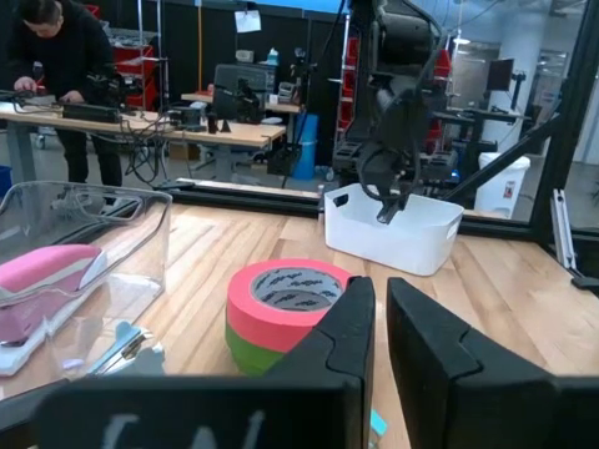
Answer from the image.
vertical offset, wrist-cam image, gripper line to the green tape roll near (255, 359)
Roughly 15.3 cm down.

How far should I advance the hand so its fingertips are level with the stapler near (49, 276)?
21.8 cm forward.

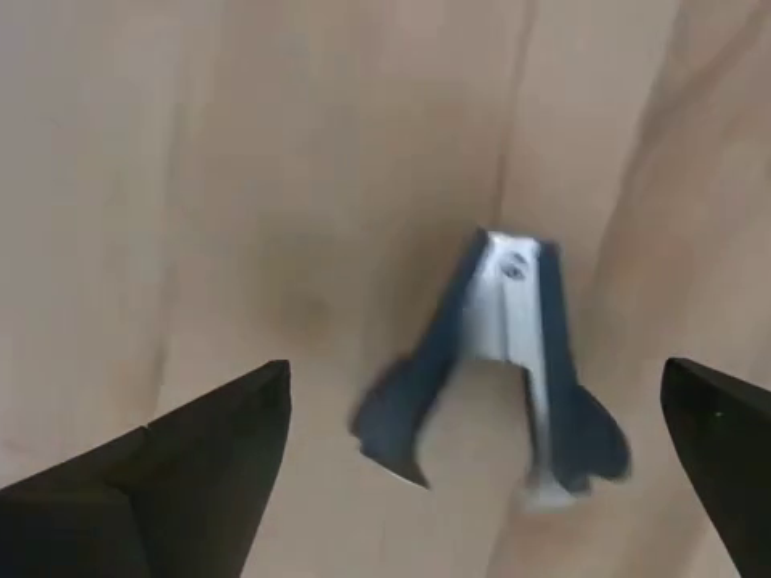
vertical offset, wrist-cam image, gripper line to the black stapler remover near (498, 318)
Roughly 1.2 cm up.

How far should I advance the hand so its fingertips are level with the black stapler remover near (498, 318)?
0.5 cm forward.

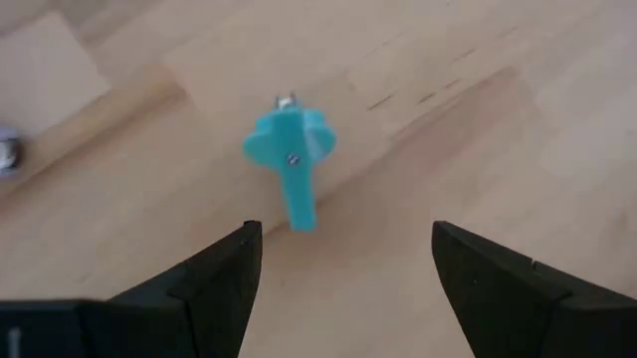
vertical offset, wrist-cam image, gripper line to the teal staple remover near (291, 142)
Roughly 3.0 cm up.

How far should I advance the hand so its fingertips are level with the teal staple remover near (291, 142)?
1.3 cm forward.

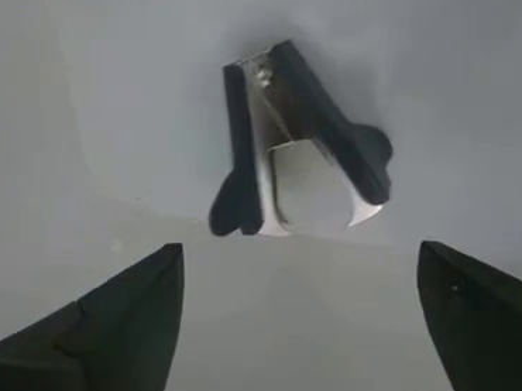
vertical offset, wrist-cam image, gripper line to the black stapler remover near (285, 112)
Roughly 2.9 cm up.

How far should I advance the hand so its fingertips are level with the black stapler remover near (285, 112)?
3.1 cm forward.

